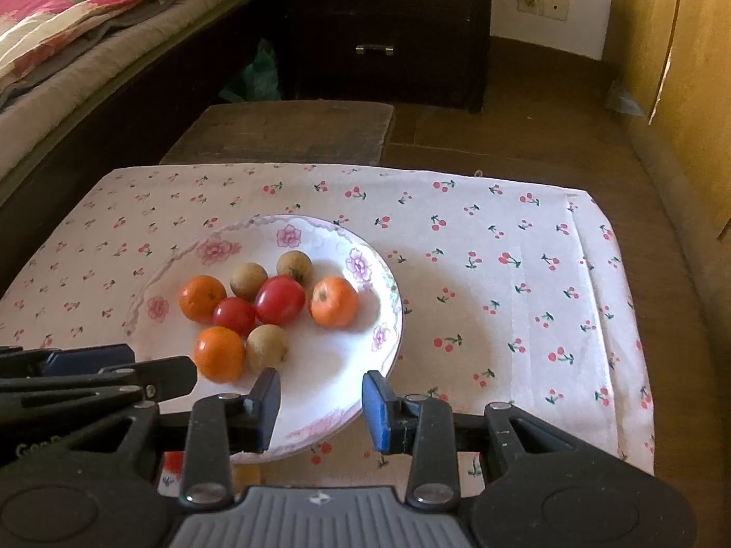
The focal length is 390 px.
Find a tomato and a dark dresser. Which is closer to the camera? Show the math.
Tomato: at (279, 301), depth ≈ 24.8 cm
Dark dresser: at (374, 13), depth ≈ 72.6 cm
Comparison: 24.8 < 72.6
Closer: tomato
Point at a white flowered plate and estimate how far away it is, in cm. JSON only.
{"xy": [325, 364], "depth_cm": 24.0}
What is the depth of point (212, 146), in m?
0.445
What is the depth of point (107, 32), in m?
0.432
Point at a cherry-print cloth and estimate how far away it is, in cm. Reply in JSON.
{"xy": [510, 276], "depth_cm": 26.7}
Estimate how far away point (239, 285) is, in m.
0.264
